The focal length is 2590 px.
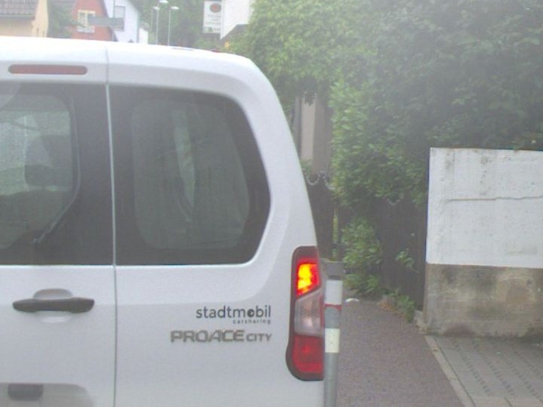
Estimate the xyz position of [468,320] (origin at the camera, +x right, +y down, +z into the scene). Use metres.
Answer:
(1.42, 0.84, 18.67)

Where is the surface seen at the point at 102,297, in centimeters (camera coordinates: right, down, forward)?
(-49, 27, 753)

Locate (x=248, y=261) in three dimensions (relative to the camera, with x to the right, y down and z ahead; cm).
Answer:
(-7, 17, 772)

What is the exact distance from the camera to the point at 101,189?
7.62m

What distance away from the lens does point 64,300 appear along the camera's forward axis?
7488mm

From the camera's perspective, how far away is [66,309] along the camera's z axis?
7.51 meters

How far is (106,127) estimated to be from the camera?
7.55 meters

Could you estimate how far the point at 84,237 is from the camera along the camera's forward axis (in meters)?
7.50

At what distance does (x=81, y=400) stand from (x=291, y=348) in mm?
669

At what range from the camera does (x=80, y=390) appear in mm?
7472

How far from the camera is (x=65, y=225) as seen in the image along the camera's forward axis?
7.53 meters

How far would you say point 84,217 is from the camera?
7.53 m

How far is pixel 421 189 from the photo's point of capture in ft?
70.4
